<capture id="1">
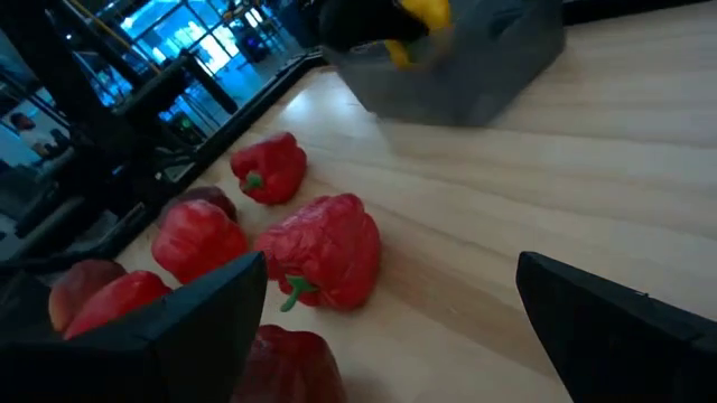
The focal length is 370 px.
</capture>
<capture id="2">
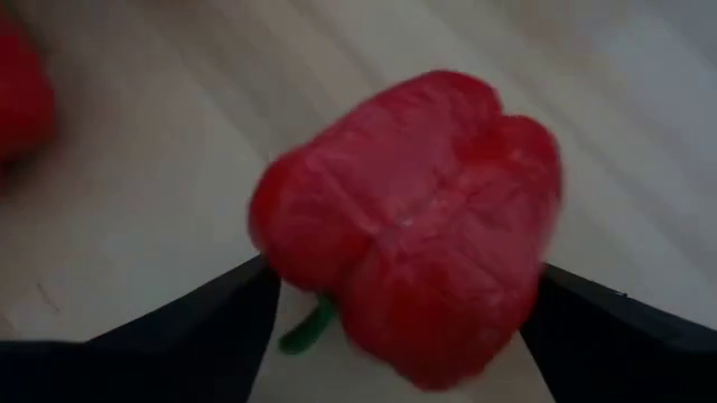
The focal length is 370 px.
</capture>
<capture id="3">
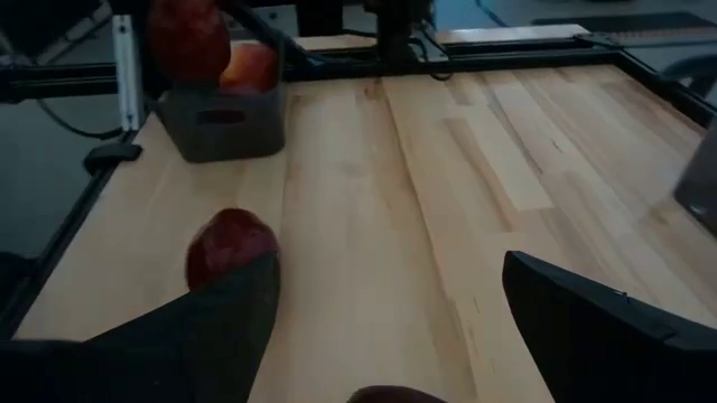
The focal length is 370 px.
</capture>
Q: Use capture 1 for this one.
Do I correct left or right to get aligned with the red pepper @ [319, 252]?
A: Left
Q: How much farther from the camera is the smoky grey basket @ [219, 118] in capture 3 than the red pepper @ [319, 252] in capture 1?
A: 17.5 cm
